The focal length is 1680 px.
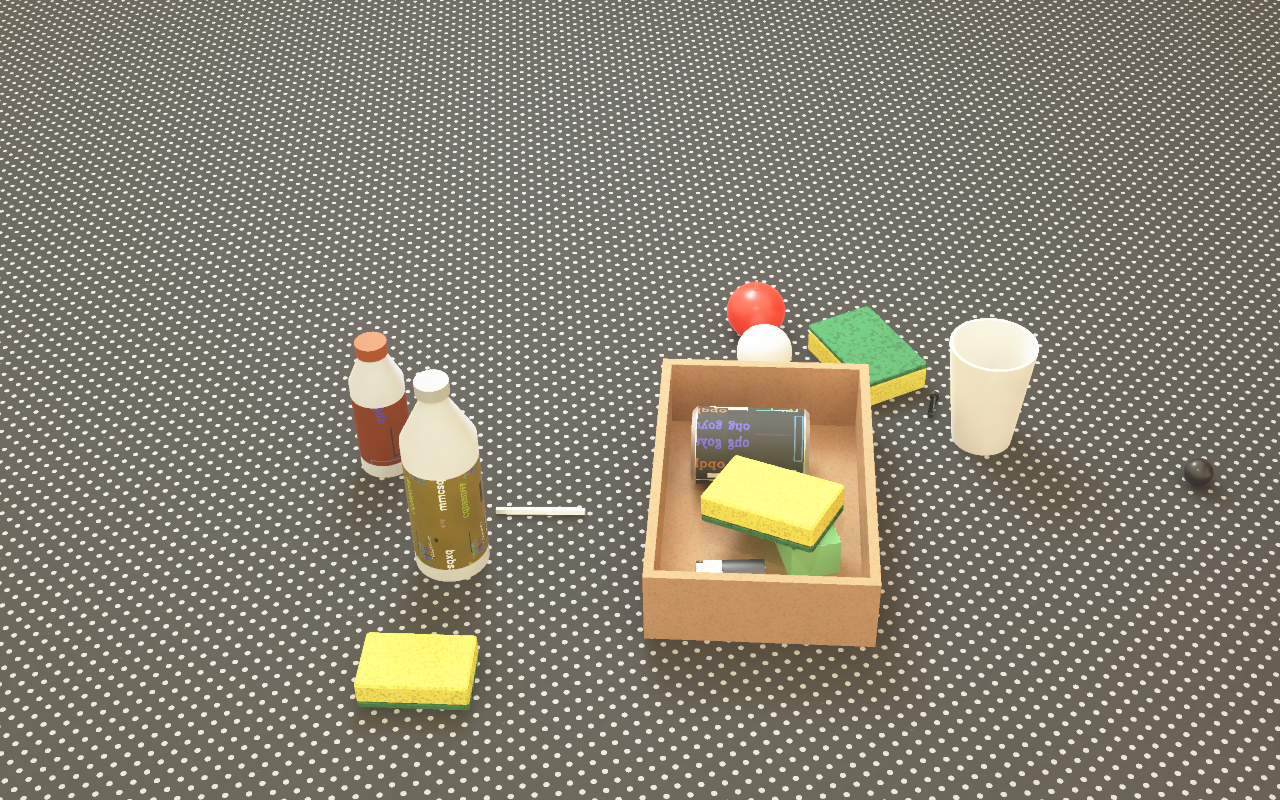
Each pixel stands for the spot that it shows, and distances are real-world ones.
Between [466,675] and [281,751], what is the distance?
0.162 metres

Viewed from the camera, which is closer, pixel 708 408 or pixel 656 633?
pixel 656 633

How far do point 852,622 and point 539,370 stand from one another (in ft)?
1.594

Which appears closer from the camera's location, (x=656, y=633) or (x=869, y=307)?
(x=656, y=633)

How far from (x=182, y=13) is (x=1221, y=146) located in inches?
56.58

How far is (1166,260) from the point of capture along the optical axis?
1.890 metres

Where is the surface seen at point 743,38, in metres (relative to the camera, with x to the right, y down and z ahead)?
(0.143, -0.499, 2.323)

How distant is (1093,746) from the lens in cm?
136.3

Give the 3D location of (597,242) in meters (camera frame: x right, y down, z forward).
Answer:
(-0.049, -0.182, 1.941)

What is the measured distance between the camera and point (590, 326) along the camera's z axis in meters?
1.816

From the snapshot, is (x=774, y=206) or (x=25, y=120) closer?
(x=774, y=206)

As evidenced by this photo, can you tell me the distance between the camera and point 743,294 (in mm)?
1764

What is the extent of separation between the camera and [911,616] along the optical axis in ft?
4.847

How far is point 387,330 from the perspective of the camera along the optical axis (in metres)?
1.818

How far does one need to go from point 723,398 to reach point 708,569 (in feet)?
0.786

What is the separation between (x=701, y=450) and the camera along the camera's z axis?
5.127 feet

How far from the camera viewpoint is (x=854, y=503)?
1.587 meters
